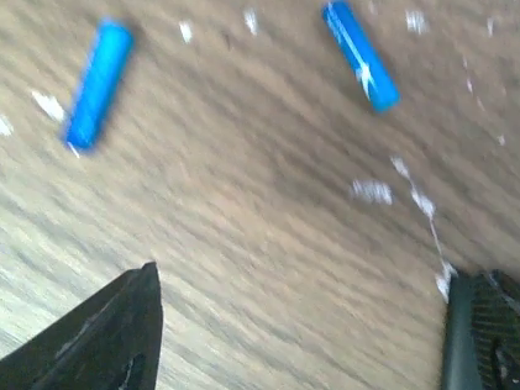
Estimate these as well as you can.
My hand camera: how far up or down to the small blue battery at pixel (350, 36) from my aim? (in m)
up by 0.027 m
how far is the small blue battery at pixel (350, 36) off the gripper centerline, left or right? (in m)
right by 0.007 m
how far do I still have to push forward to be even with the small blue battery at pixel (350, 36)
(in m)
0.099 m
